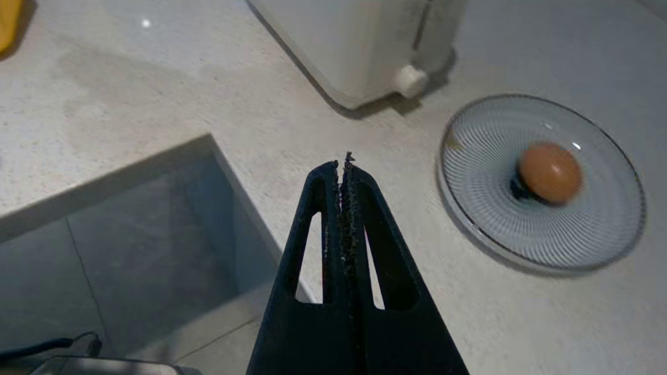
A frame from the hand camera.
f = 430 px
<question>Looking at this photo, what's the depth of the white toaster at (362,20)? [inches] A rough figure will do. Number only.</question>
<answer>12</answer>
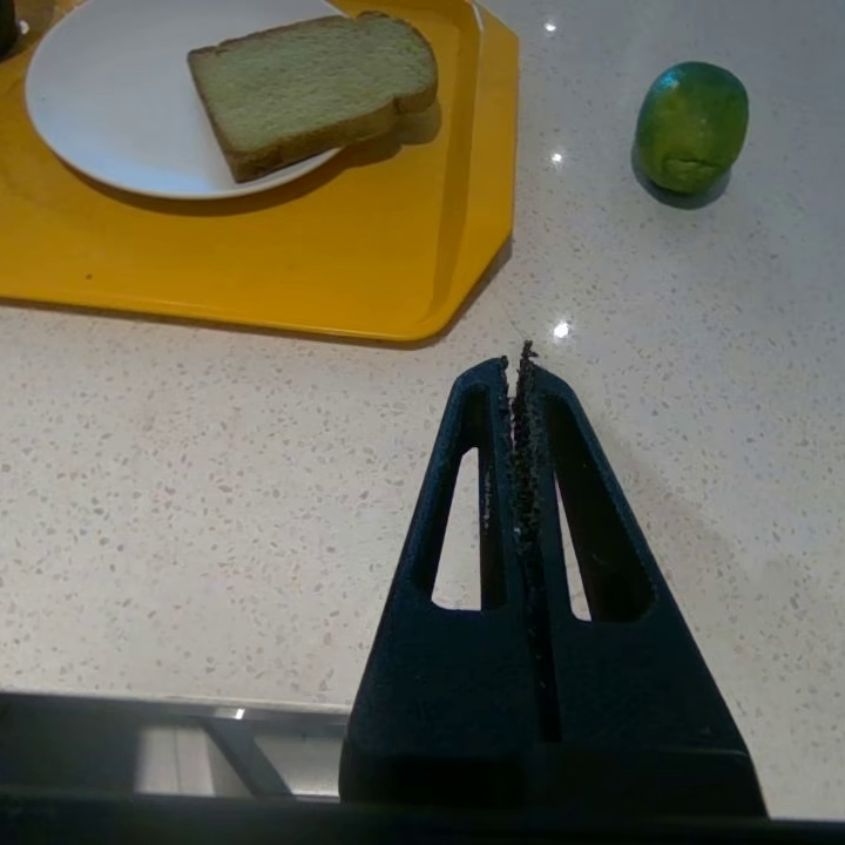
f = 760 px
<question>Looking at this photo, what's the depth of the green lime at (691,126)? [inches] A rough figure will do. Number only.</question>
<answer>16</answer>
